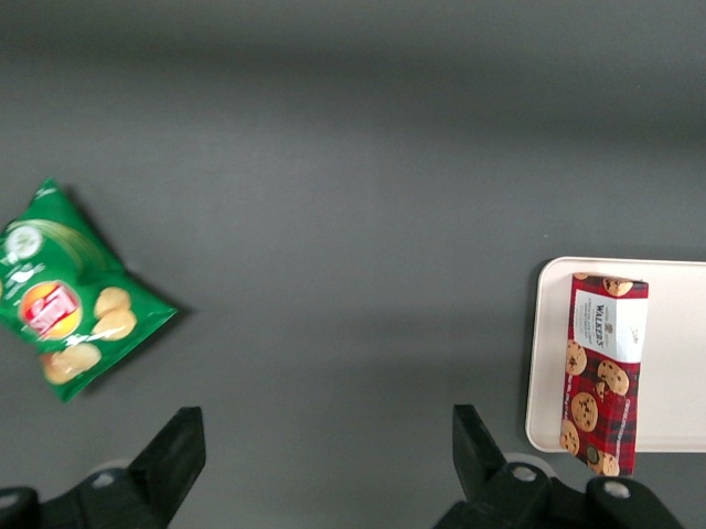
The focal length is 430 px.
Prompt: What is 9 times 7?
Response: Nine times seven is 63.

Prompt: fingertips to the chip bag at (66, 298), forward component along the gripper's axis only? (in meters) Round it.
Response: around 0.28 metres

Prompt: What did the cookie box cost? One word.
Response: Unknown

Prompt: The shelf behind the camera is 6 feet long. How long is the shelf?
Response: 6 feet

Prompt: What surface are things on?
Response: They are on a plain, dark grey surface.

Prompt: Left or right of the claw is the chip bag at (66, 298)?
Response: left

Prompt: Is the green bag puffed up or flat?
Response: Puffed up

